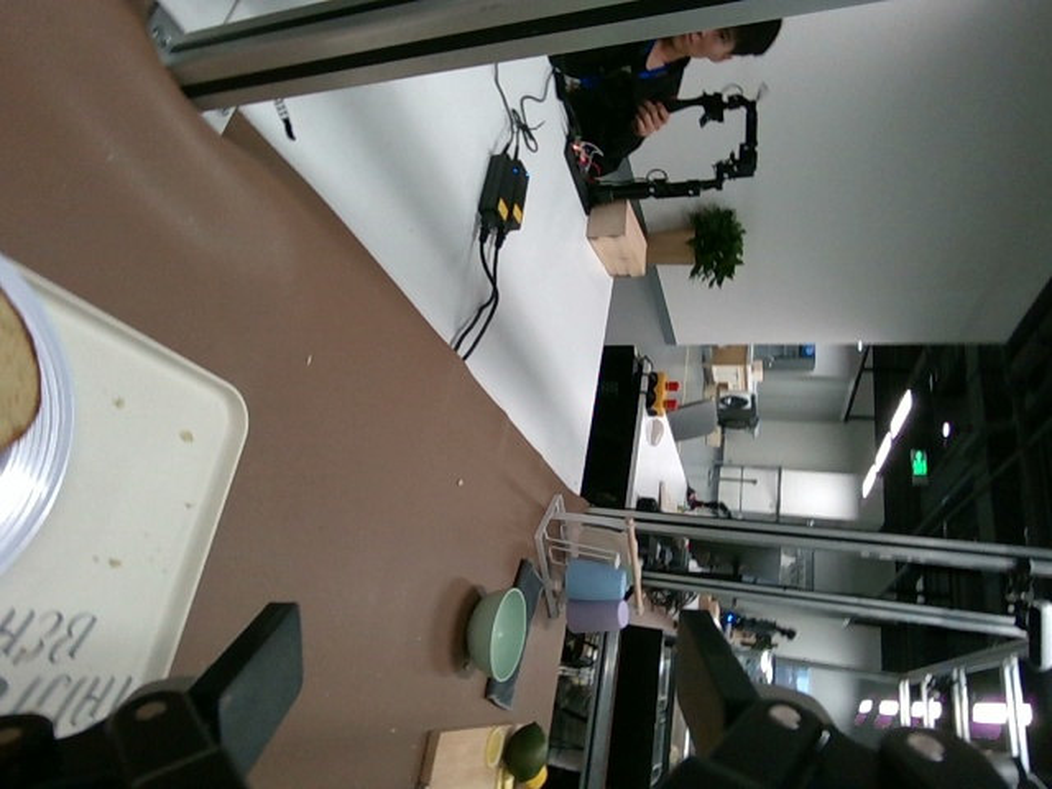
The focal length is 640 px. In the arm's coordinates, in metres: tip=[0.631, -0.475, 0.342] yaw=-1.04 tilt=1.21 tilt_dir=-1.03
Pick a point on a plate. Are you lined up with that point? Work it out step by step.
Plate: pixel (35, 461)
Where the gripper would land if lowered straight down: left of the image
Offset right in the image ≈ 0.084 m
Offset up in the image ≈ 0.019 m
Image right, in the arm's axes = (cos(yaw), sin(yaw)) = (cos(-1.04), sin(-1.04)) = (0.506, -0.862)
Image up, in the arm's axes = (-sin(yaw), cos(yaw)) = (0.862, 0.506)
Move = offset right × image right + offset up × image up = 0.084 × (0.506, -0.862) + 0.019 × (0.862, 0.506) = (0.059, -0.063) m
New position = tip + move = (0.631, -0.475) + (0.059, -0.063) = (0.690, -0.538) m
Length of the move = √(0.059² + (-0.063)²) = 0.086 m
Lined up (within 0.02 m)? 0.086 ≥ 0.02, so no
